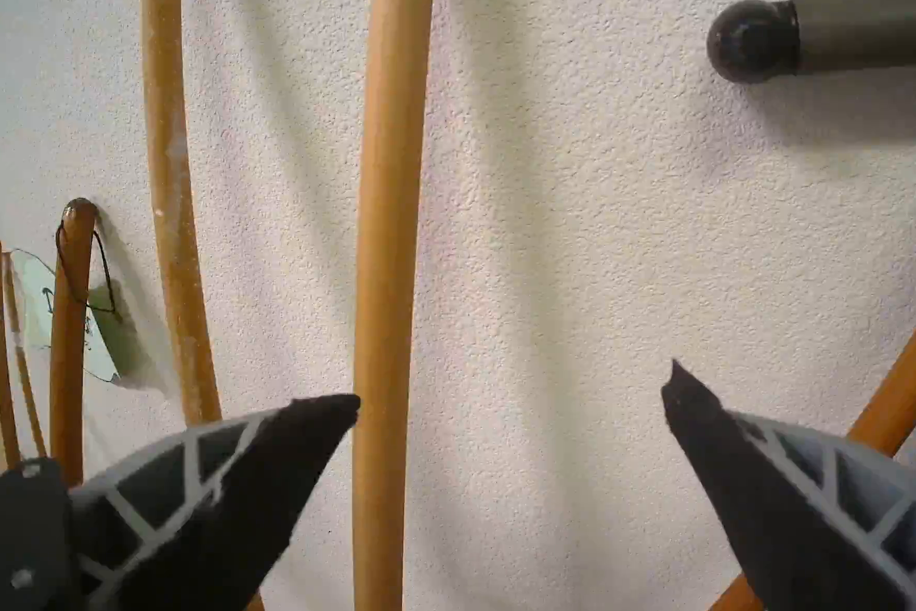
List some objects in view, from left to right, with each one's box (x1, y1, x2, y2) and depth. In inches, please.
- paper tag: [11, 250, 119, 382], 20.8 in
- brown wooden stick: [49, 198, 98, 487], 16.3 in

